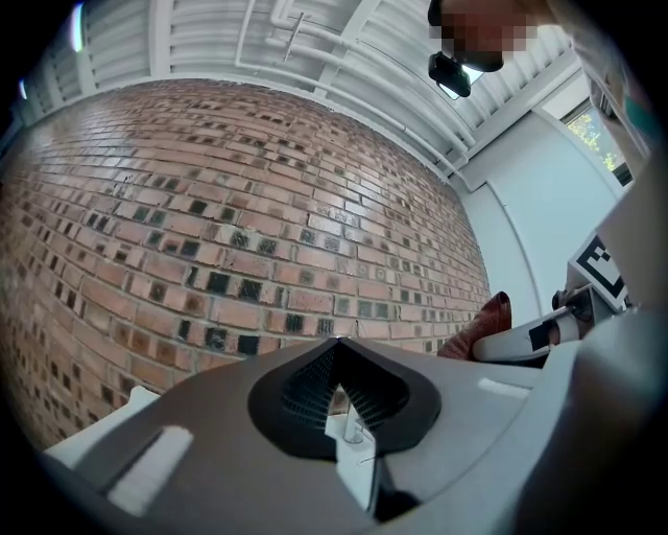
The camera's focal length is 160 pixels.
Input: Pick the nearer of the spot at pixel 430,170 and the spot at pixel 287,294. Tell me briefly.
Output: The spot at pixel 287,294.
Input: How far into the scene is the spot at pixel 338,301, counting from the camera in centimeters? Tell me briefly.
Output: Its depth is about 42.6 centimetres.
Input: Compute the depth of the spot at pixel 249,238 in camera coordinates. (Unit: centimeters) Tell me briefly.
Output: Close to 37.8 centimetres.
